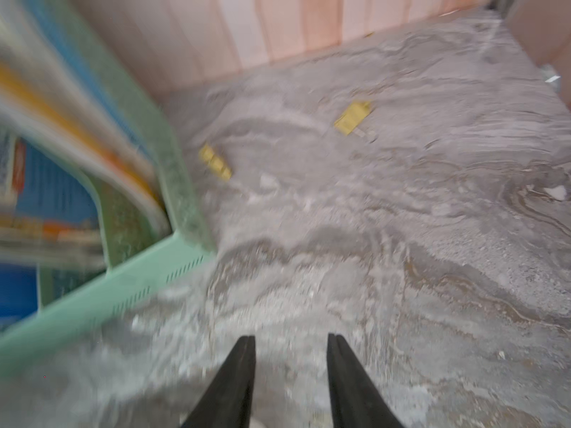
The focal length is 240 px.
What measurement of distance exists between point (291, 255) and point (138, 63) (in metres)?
0.440

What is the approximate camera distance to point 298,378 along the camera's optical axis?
267mm

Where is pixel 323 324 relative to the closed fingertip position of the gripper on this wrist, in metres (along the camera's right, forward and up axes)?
(0.041, 0.186, -0.071)

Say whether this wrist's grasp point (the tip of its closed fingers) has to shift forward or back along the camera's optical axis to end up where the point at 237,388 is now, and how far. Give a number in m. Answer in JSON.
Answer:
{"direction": "back", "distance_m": 0.030}

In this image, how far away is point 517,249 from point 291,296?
10.60 inches

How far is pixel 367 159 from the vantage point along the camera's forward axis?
0.345 metres

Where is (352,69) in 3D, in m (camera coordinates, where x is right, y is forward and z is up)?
(0.118, 0.413, 0.237)

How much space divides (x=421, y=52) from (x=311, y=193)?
306mm

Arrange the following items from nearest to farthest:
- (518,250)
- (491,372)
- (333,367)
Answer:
(333,367)
(491,372)
(518,250)

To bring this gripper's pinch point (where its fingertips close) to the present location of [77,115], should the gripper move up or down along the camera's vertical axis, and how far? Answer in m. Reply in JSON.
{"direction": "up", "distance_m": 0.123}

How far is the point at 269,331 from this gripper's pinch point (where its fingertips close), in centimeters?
21.2

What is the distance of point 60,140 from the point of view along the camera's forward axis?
172 millimetres

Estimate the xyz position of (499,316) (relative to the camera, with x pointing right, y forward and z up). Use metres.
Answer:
(0.230, 0.250, -0.103)

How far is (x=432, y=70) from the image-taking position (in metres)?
0.380

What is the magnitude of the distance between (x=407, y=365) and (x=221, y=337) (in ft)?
0.700

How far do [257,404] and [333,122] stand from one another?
0.368 meters

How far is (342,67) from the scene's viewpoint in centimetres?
41.8

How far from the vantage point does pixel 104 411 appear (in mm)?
296

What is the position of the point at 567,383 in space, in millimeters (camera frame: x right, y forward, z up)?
(269, 221, -150)

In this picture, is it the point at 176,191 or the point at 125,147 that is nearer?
the point at 125,147

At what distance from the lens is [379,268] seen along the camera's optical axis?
0.953ft

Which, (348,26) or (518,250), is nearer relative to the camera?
(518,250)

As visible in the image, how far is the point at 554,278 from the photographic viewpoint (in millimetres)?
252

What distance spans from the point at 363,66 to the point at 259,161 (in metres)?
0.243

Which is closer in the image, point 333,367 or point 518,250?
point 333,367

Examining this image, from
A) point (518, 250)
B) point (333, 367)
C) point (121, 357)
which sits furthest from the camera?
point (121, 357)

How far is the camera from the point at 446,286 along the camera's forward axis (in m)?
0.269
